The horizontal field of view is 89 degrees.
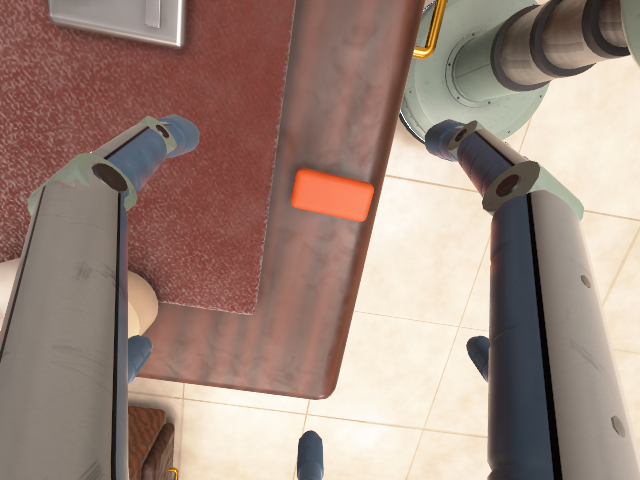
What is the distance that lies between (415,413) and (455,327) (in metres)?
0.506

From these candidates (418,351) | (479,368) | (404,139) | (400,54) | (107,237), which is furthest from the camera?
(418,351)

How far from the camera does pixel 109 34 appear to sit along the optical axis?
0.347 meters

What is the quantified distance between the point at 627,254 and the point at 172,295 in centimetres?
176.6

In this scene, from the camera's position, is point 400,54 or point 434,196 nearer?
point 400,54

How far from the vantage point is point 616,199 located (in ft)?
4.304

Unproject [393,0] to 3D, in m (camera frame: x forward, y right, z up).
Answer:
(0.370, 0.083, 0.270)

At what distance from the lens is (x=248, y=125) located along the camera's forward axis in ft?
1.270

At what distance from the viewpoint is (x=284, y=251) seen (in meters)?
0.459

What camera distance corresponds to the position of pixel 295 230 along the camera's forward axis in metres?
0.450

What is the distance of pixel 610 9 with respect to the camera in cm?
46.0

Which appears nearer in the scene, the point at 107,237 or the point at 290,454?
the point at 107,237

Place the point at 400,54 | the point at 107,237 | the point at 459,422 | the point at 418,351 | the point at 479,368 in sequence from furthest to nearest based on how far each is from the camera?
1. the point at 459,422
2. the point at 418,351
3. the point at 400,54
4. the point at 479,368
5. the point at 107,237

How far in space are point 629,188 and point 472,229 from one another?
0.625 meters

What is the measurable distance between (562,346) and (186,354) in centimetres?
54.7

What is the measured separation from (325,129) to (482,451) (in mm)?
1980

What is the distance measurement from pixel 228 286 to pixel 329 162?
21.5cm

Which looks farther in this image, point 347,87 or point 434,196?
point 434,196

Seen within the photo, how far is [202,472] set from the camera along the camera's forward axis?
172.5cm

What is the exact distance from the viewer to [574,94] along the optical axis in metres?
1.192

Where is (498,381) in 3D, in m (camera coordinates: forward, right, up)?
(0.045, 0.024, -0.019)

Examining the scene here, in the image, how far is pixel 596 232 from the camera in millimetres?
1353

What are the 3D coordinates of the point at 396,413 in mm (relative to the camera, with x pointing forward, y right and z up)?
(1624, 379, -859)
